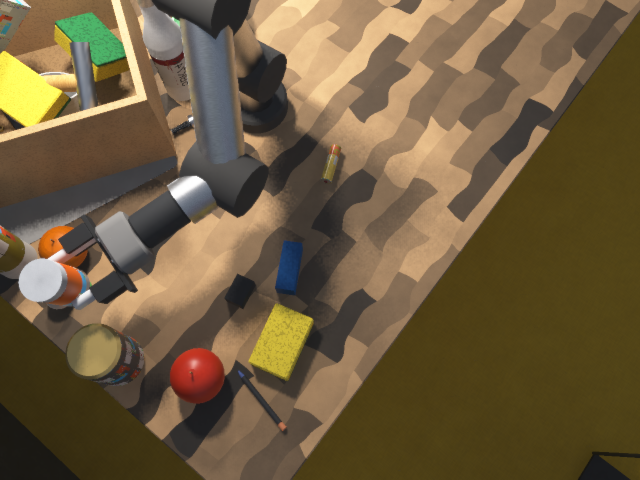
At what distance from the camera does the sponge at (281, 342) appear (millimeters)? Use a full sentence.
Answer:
The sponge at (281, 342) has a depth from the camera of 837 mm.
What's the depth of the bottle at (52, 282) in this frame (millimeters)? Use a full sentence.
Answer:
The bottle at (52, 282) is at a depth of 693 mm.
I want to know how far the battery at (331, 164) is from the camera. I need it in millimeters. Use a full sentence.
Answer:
In camera coordinates, the battery at (331, 164) has a depth of 945 mm.
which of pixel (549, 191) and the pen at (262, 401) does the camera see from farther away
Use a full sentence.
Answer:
Of pixel (549, 191) and the pen at (262, 401), the one with the larger depth is pixel (549, 191).
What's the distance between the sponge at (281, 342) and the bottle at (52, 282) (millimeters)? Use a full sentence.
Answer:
The distance of the sponge at (281, 342) from the bottle at (52, 282) is about 318 mm.
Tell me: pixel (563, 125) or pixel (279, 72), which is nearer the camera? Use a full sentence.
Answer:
Comparing how far pixel (563, 125) and pixel (279, 72) are from the camera, the nearer is pixel (279, 72).
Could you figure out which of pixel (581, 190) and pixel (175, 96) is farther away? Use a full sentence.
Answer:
Out of pixel (581, 190) and pixel (175, 96), the one further from the camera is pixel (581, 190).
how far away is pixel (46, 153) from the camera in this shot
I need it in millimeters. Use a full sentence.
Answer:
The picture puts pixel (46, 153) at a depth of 852 mm.
